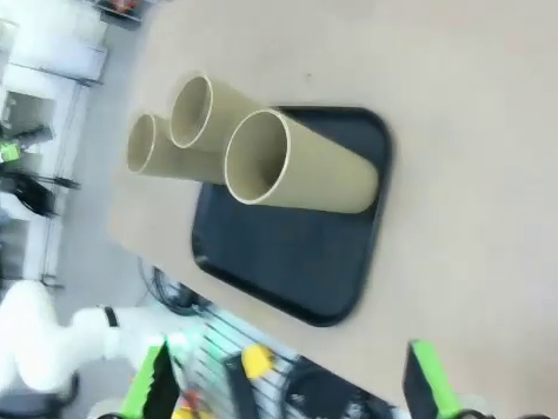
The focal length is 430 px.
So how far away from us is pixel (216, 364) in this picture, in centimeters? ~85.4 centimeters
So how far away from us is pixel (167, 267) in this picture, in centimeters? ~76.2 centimeters
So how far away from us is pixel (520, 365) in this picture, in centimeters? ~32.8 centimeters
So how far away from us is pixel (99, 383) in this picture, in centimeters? ~316.9 centimeters
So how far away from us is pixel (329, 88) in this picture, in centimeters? ~54.0 centimeters
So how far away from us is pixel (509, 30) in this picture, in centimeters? ~37.6 centimeters
